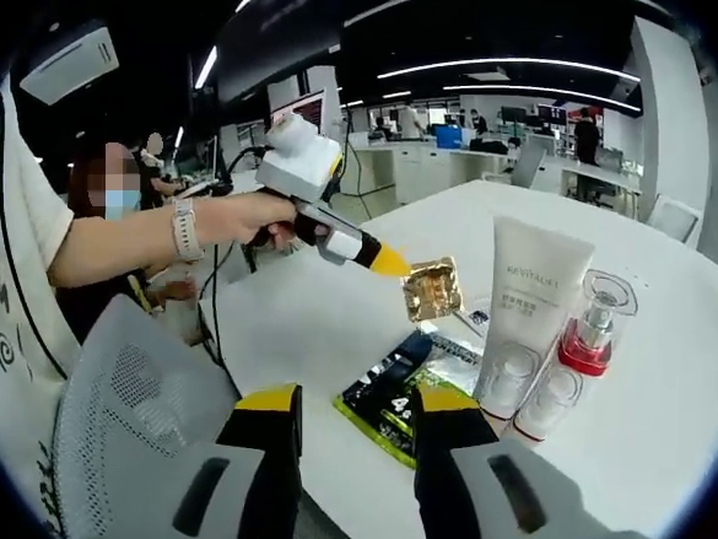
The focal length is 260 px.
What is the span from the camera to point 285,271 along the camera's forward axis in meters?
0.509

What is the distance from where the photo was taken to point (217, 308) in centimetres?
42.2

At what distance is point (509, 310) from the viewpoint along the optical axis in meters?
0.136

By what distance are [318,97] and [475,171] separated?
256.0 cm

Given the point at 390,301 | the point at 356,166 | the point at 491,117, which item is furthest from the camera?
the point at 491,117

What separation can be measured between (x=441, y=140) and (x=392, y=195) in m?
1.232

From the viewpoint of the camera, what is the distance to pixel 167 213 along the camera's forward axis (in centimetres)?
19.7

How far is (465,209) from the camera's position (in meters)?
0.714

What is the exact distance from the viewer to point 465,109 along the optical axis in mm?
4610

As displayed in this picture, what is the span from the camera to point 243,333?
1.170ft

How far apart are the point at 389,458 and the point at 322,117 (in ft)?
2.223

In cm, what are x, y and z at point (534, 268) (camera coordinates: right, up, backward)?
(9.5, 0.1, -11.8)

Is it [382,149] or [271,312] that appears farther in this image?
[382,149]

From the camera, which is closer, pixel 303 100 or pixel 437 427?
pixel 437 427

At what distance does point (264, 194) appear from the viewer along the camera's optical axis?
0.741 feet

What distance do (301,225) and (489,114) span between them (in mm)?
6090

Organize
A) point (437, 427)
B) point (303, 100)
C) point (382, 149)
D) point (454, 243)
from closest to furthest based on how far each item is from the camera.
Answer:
point (437, 427) < point (454, 243) < point (303, 100) < point (382, 149)

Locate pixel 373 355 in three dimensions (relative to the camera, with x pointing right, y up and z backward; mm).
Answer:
(18, -102, -298)

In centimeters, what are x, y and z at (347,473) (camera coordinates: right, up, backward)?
(-0.9, -17.6, -17.4)

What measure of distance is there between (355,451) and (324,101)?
0.683 metres

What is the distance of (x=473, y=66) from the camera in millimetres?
3676

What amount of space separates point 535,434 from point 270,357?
0.302 m

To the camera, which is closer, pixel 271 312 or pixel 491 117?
pixel 271 312
